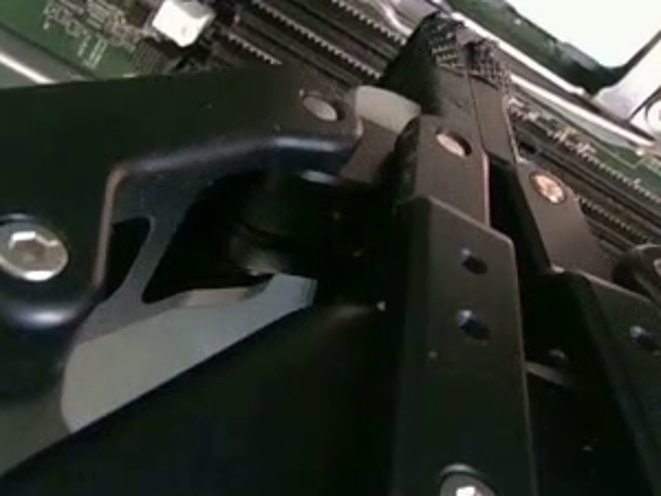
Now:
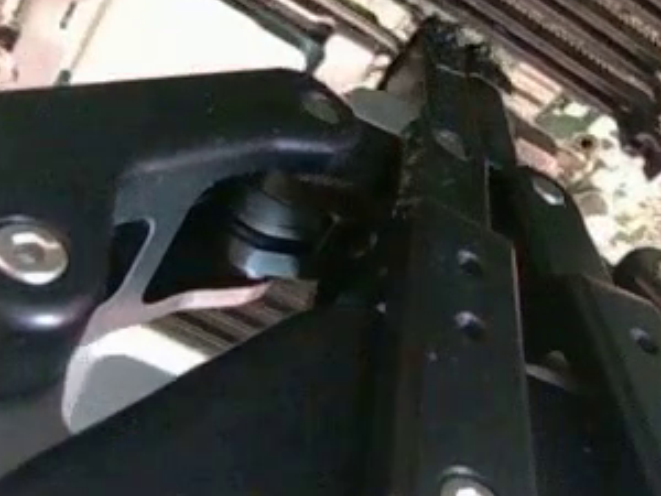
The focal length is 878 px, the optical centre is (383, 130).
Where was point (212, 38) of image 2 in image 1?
out of view
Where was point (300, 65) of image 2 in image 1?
out of view
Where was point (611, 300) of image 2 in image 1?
on the gripper
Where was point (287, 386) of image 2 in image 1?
on the gripper
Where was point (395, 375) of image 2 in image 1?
on the gripper
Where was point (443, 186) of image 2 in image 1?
on the gripper
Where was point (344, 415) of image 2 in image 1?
on the gripper
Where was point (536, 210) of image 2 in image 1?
on the gripper
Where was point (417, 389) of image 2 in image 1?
on the gripper
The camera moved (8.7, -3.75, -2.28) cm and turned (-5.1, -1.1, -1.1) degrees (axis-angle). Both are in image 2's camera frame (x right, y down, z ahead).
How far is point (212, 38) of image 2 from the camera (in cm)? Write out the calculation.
Same point in image 1: out of view, so can't triangulate
Estimated depth ≈ 17.0 cm
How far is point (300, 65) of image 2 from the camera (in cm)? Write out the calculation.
Same point in image 1: out of view, so can't triangulate
Estimated depth ≈ 17.2 cm
